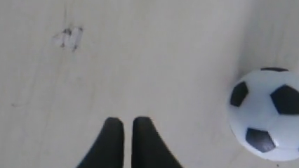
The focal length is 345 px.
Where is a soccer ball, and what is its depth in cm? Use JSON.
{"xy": [277, 115], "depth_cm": 12.2}
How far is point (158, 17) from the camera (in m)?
0.143
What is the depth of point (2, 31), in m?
0.138
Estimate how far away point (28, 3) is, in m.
0.137
